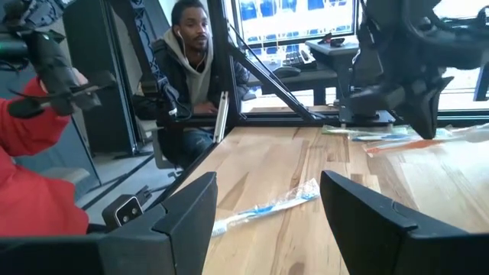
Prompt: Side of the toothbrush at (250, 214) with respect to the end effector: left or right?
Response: left

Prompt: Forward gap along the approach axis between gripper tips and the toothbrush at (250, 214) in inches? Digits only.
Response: 8.7

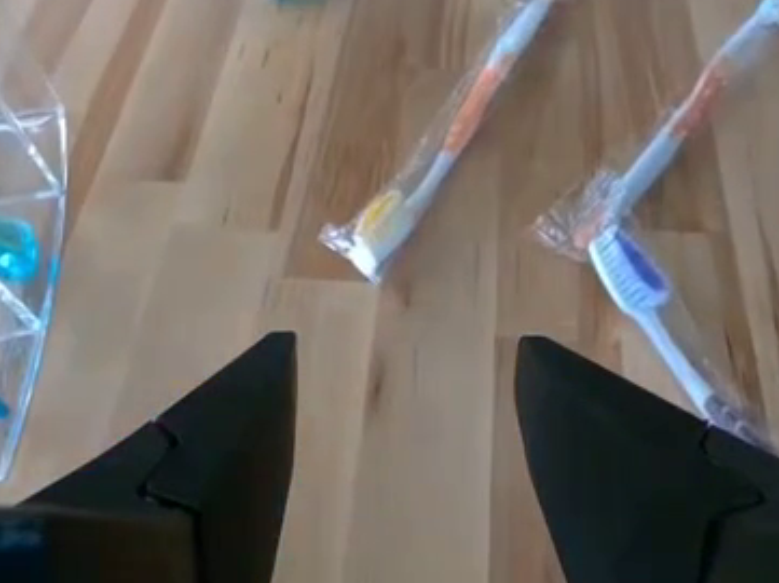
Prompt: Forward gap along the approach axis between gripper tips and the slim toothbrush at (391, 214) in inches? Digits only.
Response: 6.5

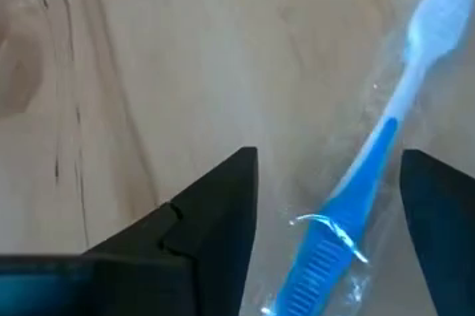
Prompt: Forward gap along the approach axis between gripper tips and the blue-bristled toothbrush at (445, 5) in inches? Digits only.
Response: 1.4

